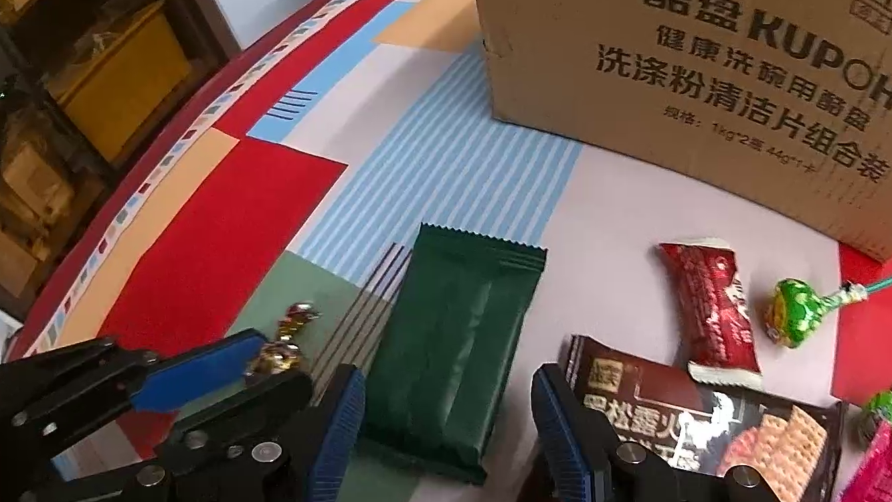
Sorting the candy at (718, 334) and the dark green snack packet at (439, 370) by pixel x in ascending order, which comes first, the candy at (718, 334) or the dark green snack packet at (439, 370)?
The dark green snack packet.
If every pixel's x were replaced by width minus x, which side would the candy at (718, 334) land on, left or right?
Left.
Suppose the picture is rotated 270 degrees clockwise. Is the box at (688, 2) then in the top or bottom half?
Top.
